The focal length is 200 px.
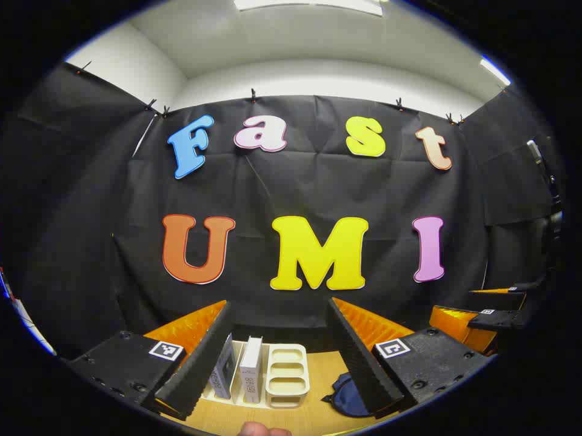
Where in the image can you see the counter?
(315, 375)

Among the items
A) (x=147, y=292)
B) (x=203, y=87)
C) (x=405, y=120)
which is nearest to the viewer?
(x=147, y=292)

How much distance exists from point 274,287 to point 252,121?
761 millimetres

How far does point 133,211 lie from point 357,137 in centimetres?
98.3

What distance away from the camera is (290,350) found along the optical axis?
40.0 centimetres

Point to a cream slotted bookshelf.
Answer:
(287, 375)

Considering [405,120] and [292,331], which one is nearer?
[292,331]

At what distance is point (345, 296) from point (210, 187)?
0.658 metres

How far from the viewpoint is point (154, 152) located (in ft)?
2.177

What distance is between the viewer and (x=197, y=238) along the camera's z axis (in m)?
0.605

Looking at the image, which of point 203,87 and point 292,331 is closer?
point 292,331

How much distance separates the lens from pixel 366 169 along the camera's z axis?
668mm

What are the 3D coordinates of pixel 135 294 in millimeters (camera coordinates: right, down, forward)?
(-639, 360, 535)

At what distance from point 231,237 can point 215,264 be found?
0.397ft

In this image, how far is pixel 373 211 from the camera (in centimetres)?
63.7

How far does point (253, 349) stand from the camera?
343 millimetres

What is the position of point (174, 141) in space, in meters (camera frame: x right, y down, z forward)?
(-0.524, -0.401, 0.693)

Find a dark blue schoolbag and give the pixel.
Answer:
(352, 395)

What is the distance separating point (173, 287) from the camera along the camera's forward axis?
0.562 meters

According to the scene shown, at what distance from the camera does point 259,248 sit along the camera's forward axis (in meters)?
0.610
